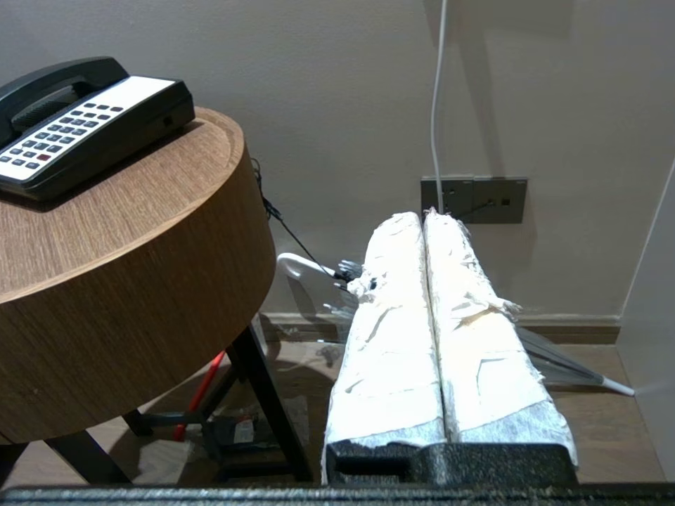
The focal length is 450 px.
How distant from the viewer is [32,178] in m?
0.432

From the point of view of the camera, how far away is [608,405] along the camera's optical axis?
2.637 ft

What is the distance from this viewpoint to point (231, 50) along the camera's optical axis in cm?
67.0

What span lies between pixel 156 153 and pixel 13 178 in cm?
12.6

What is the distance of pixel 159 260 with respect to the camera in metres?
0.384

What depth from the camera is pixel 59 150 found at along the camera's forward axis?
45.9 centimetres

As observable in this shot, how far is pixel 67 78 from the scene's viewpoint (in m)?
0.536

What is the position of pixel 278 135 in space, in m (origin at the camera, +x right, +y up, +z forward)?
(-0.095, 0.189, 0.745)

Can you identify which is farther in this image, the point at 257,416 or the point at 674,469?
the point at 257,416

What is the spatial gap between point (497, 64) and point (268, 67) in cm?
32.9

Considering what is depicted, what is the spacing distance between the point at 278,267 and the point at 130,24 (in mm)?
480

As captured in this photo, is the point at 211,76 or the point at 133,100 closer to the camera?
the point at 133,100

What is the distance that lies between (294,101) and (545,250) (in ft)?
1.678

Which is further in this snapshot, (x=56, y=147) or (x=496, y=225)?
(x=496, y=225)

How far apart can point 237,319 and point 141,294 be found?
0.379 feet

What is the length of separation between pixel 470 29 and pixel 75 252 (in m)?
0.529

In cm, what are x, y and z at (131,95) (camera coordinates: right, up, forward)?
(-22.6, 17.4, 52.3)

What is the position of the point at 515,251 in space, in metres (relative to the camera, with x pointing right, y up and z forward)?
(0.331, 0.002, 0.815)

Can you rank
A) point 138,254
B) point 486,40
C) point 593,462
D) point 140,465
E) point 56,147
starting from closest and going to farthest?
point 138,254 → point 56,147 → point 486,40 → point 593,462 → point 140,465

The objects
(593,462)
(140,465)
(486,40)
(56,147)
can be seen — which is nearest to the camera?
(56,147)

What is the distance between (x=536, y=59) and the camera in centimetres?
59.5

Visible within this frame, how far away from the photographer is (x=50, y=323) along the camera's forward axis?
35.8cm

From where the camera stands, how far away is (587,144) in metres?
0.656
